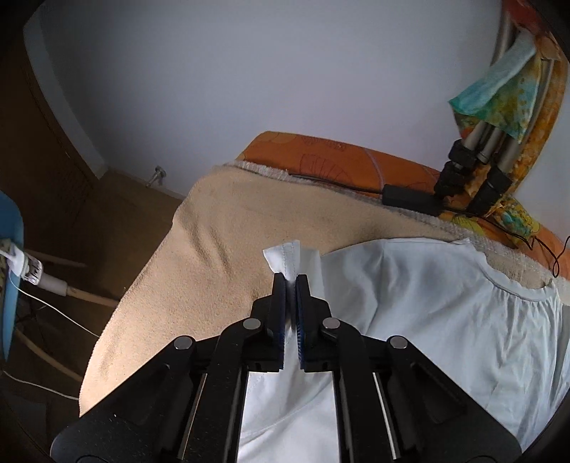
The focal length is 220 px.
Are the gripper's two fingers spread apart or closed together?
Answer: closed together
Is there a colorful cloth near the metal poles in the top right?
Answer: Yes, a colorful cloth is by the poles in the top right.
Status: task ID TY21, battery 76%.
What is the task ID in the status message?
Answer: TY21
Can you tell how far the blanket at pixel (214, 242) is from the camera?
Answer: I'd estimate 19.8 centimeters.
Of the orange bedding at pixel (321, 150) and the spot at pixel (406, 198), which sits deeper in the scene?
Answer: My answer is the orange bedding.
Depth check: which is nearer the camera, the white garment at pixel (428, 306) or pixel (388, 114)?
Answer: The white garment at pixel (428, 306).
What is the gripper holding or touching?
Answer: a piece of white fabric
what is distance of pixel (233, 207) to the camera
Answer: Pixel (233, 207) sits about 21.8 centimeters away.
